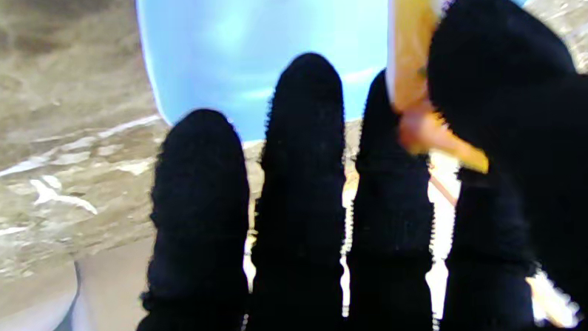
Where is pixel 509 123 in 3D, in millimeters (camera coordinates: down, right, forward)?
(-6, 32, 56)

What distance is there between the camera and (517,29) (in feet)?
0.204

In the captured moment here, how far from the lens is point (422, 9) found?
87mm

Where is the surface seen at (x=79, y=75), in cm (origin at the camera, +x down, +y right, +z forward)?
(-2.9, -6.8, 14.4)

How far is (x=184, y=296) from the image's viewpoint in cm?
8.8

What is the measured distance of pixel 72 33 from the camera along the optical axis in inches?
4.99

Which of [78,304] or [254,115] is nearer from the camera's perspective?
[254,115]

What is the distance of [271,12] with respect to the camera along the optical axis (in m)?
0.132

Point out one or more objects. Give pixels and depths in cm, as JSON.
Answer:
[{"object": "candy", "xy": [413, 24], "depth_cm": 8.8}]

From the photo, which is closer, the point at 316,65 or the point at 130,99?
the point at 316,65

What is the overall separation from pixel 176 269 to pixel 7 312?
32.3 cm

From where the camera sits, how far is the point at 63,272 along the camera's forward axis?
365 mm

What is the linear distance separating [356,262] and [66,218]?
0.708 feet

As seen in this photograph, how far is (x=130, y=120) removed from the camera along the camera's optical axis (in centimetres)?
18.0

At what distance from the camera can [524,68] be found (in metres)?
0.059

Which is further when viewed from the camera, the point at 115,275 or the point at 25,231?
the point at 115,275

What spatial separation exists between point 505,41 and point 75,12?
11.1 centimetres

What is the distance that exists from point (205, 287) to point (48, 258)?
28.1 centimetres
